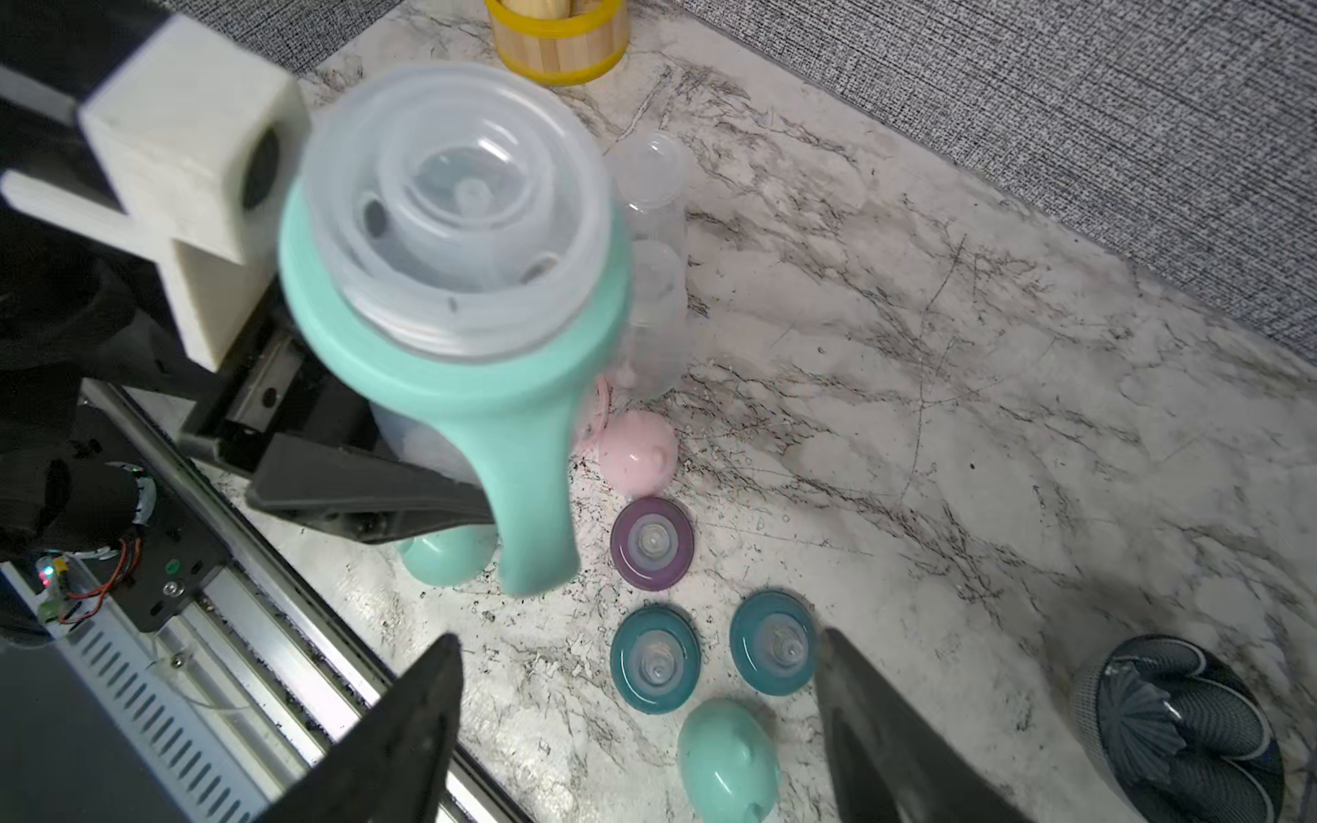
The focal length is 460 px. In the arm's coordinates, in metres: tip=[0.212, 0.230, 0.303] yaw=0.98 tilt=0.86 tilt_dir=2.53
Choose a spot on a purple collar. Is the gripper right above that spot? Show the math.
Purple collar: at (651, 544)
Going straight down, the gripper lands at: (632, 619)
Error right in the picture ≈ 0.014 m
Error up in the picture ≈ 0.051 m
Picture right, in the arm's axes = (cos(yaw), sin(yaw)) = (cos(0.98), sin(0.98)) = (0.557, 0.830)
Picture up, in the arm's axes = (-sin(yaw), cos(yaw)) = (-0.830, 0.557)
Move = error right × picture right + error up × picture up = 0.014 × (0.557, 0.830) + 0.051 × (-0.830, 0.557) = (-0.035, 0.040) m
Target = tip + move = (0.212, 0.230) + (-0.035, 0.040) = (0.177, 0.270) m
Length of the move = √((-0.035)² + 0.040²) = 0.053 m
Lined up (within 0.02 m)? 0.053 ≥ 0.02, so no
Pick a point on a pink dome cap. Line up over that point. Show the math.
Pink dome cap: at (636, 452)
Going straight down, the gripper lands at: (632, 619)
Error right in the picture ≈ 0.000 m
Error up in the picture ≈ 0.111 m
Picture right, in the arm's axes = (cos(yaw), sin(yaw)) = (cos(0.98), sin(0.98)) = (0.557, 0.830)
Picture up, in the arm's axes = (-sin(yaw), cos(yaw)) = (-0.830, 0.557)
Move = error right × picture right + error up × picture up = 0.000 × (0.557, 0.830) + 0.111 × (-0.830, 0.557) = (-0.092, 0.062) m
Target = tip + move = (0.212, 0.230) + (-0.092, 0.062) = (0.120, 0.292) m
Length of the move = √((-0.092)² + 0.062²) = 0.111 m
Lined up before moving (within 0.02 m)? 0.111 ≥ 0.02, so no
